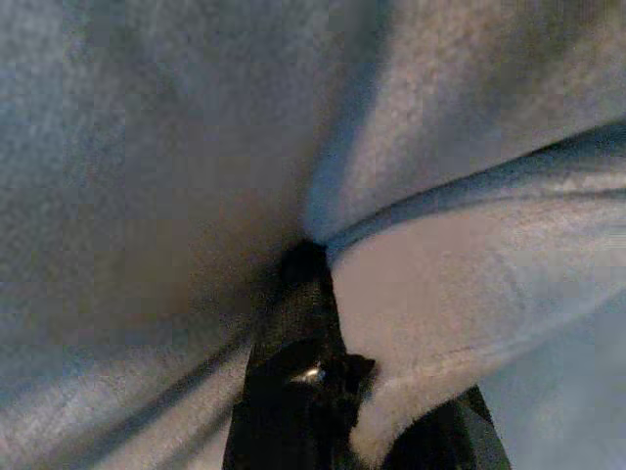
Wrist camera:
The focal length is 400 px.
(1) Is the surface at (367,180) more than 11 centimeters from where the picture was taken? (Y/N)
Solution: N.
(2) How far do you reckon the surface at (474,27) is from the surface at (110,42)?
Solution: The distance is about 6.0 centimeters.
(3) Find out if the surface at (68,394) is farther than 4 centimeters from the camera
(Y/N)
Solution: Y.
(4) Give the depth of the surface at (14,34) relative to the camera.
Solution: About 6.3 centimeters.
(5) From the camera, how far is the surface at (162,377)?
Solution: It's about 8.1 centimeters away.
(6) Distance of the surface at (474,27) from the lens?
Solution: About 6.2 centimeters from the camera.
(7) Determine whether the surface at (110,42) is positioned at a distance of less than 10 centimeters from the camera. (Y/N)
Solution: Y.
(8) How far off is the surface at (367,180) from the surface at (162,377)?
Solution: Close to 5.8 centimeters.
